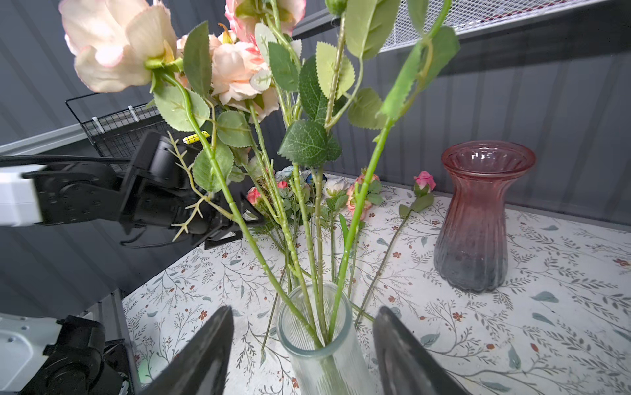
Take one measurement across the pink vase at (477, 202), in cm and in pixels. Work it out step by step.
Real span ≈ 22.2 cm
Edges: (456, 286), (493, 140)
Span in pixels = sqrt((493 - 456)^2 + (286 - 140)^2) = 151 px
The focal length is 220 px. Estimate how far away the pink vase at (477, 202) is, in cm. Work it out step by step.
Distance = focal length * real span / span in pixels = 220 * 22.2 / 151 = 32.3 cm
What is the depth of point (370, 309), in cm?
38.7
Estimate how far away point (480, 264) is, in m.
0.333
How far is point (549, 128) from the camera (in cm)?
42.7
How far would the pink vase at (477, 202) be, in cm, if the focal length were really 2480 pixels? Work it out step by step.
Distance = focal length * real span / span in pixels = 2480 * 22.2 / 151 = 364.6 cm
